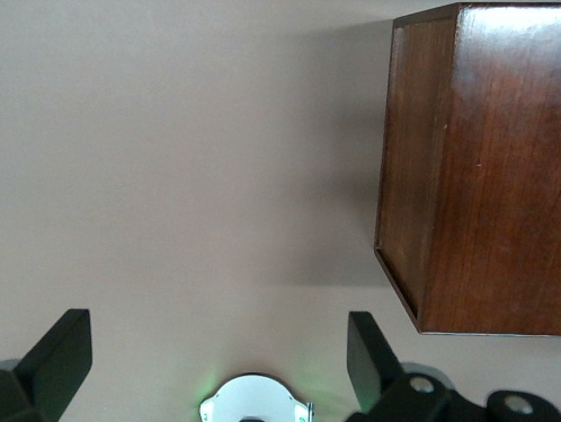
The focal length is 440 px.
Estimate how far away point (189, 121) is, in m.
0.645
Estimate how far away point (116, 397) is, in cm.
77.4
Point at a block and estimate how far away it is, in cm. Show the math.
Location: (489, 221)
Edges: (489, 3), (489, 333)
Apparent size = 333 - 3 = 330 px
Physical size ~ 34.2 cm
Depth = focal length * physical size / apparent size = 440 * 34.2 / 330 = 45.6 cm
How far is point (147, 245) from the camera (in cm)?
69.8
